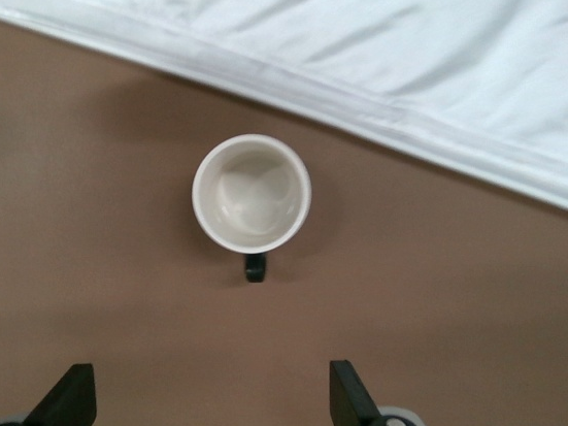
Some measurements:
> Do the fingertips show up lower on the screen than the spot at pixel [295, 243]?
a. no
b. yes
b. yes
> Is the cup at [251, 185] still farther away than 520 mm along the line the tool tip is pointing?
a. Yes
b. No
b. No
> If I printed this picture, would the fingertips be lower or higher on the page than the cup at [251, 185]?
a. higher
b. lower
b. lower
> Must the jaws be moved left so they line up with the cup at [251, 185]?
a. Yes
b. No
b. No
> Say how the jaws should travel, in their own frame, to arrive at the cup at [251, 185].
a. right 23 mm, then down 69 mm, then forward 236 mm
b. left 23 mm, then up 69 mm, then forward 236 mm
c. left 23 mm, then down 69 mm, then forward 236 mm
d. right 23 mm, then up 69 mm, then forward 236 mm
d. right 23 mm, then up 69 mm, then forward 236 mm
